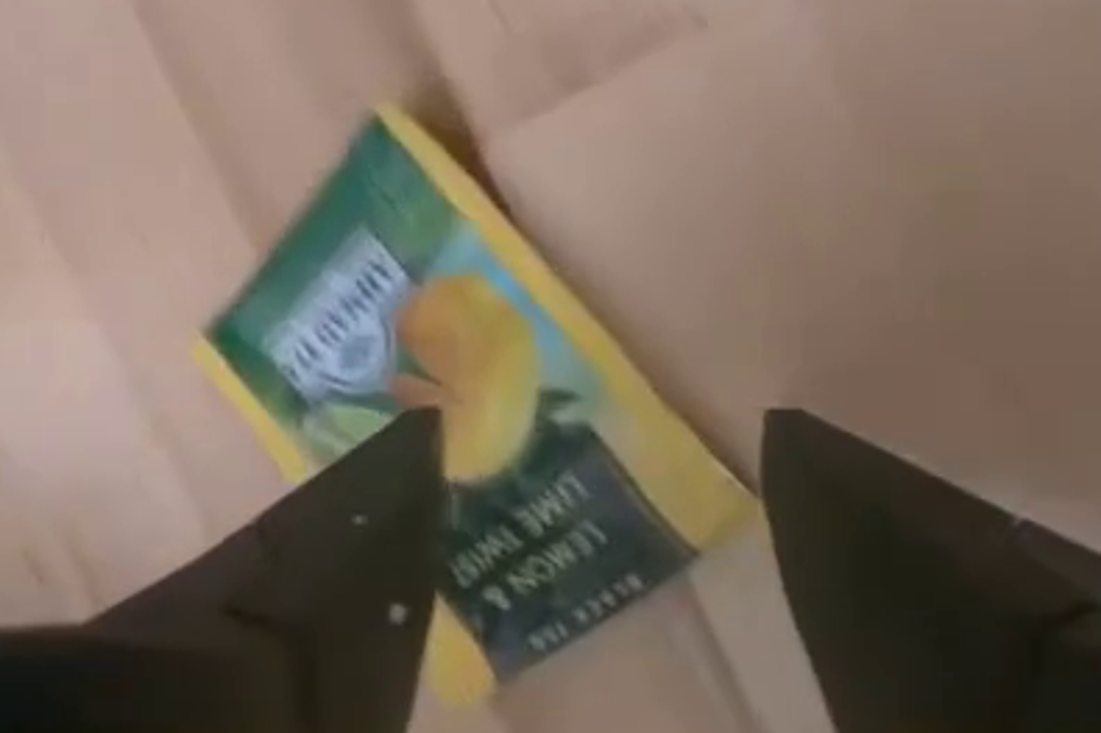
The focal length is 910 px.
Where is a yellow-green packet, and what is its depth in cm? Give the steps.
Pixel: (402, 310)
Opposite edges: (285, 241), (611, 612)
Apparent span = √((611 − 285)² + (612 − 241)²) = 494 px
Real span ≈ 7.4 cm
Depth = focal length × real span / apparent span = 910 × 7.4 / 494 = 13.6 cm
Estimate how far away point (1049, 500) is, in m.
0.104
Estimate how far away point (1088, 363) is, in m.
0.098
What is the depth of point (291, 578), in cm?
6.4
